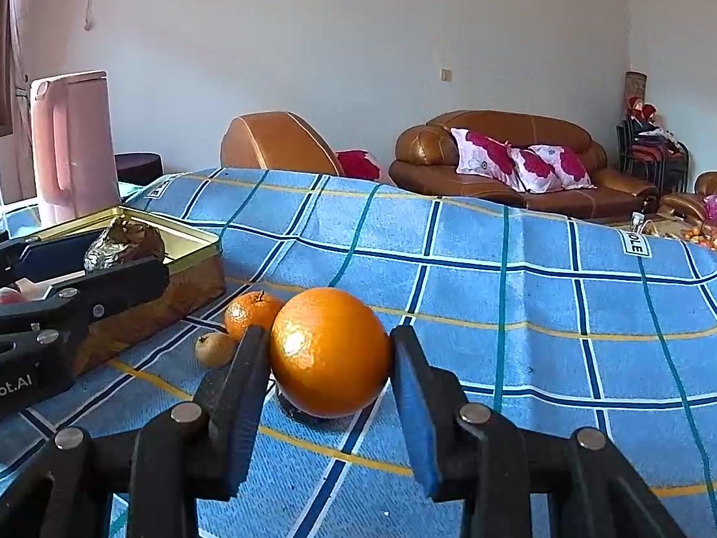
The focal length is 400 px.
<question>width of the large orange located at x=330, y=347?
(A) 1.7cm
(B) 6.8cm
(C) 13.7cm
(D) 3.4cm</question>
<answer>(D)</answer>
<question>How far is the pink jug located at x=73, y=159 located from the large orange located at x=330, y=347?
(A) 74.5cm
(B) 35.0cm
(C) 51.1cm</question>
<answer>(C)</answer>
<question>What distance separates the large orange located at x=330, y=347 from the camera?
(A) 5.3cm
(B) 19.6cm
(C) 37.5cm
(D) 10.2cm</question>
<answer>(D)</answer>
<question>How far does the pink jug located at x=73, y=159 lie from the point of view of this shot?
(A) 26.7cm
(B) 9.1cm
(C) 15.6cm
(D) 45.8cm</question>
<answer>(D)</answer>
